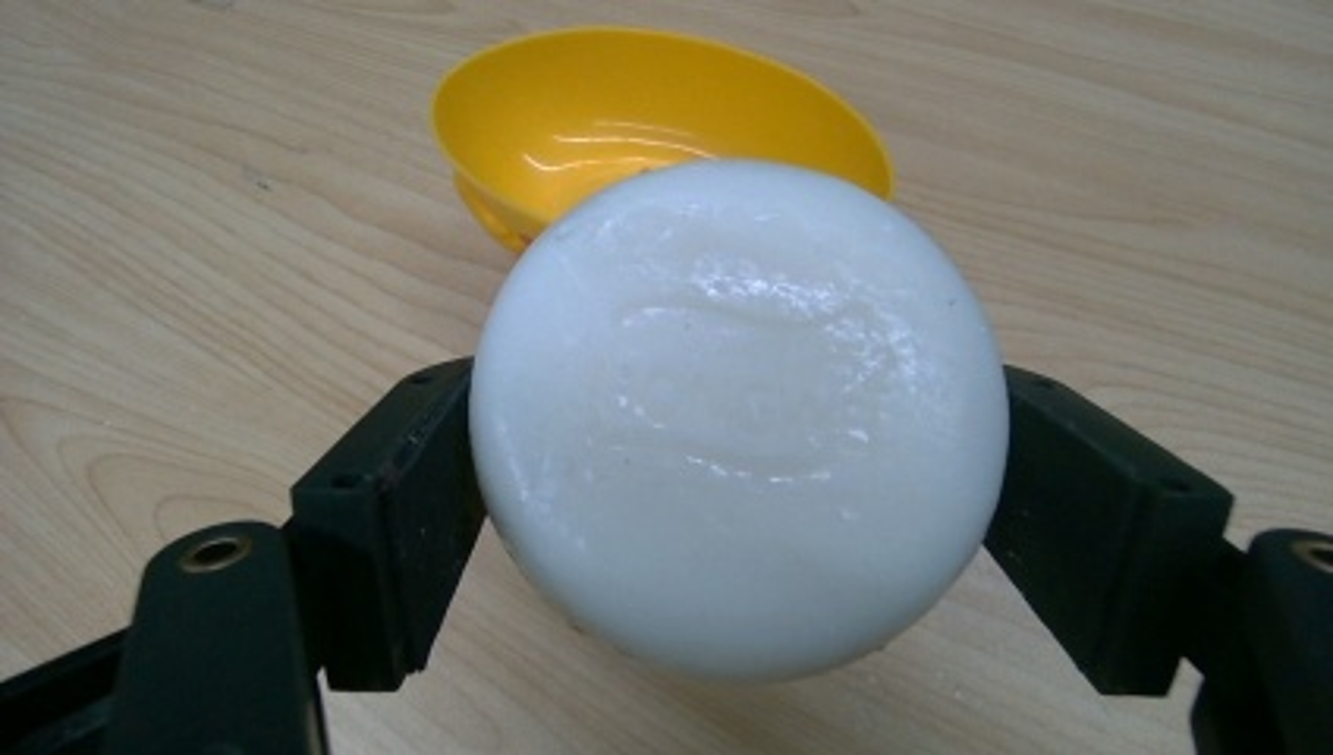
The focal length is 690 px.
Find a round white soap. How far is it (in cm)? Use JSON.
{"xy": [743, 407], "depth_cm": 7.3}
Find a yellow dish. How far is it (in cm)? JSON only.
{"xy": [576, 108], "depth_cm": 20.8}
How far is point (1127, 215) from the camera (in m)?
0.22
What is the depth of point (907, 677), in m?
0.16
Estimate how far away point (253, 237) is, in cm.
24.5
